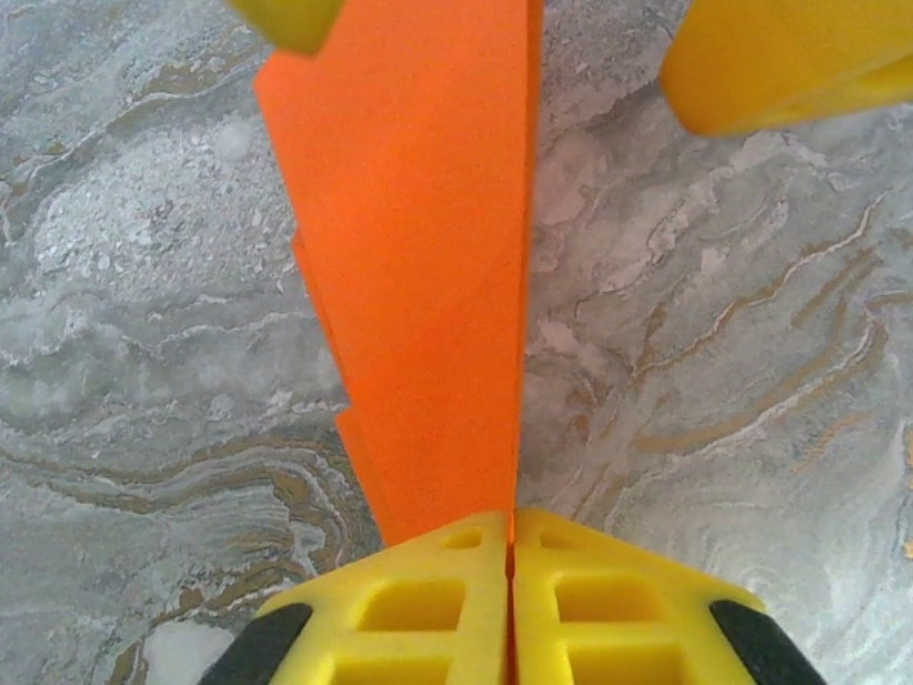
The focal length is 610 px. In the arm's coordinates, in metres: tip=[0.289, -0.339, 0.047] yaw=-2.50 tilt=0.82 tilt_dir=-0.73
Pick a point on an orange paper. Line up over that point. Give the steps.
Orange paper: at (423, 255)
Where the gripper would land: (536, 542)
Error right in the picture ≈ -0.023 m
Error up in the picture ≈ 0.060 m
Picture right, in the arm's axes = (cos(yaw), sin(yaw)) = (cos(-2.50), sin(-2.50)) = (-0.801, -0.598)
Picture up, in the arm's axes = (-sin(yaw), cos(yaw)) = (0.598, -0.801)
Move = error right × picture right + error up × picture up = -0.023 × (-0.801, -0.598) + 0.060 × (0.598, -0.801) = (0.054, -0.034) m
Goal = tip + move = (0.289, -0.339) + (0.054, -0.034) = (0.343, -0.373) m
Length of the move = √(0.054² + (-0.034)²) = 0.064 m
Lined up before the move (within 0.02 m)? 0.064 ≥ 0.02, so no
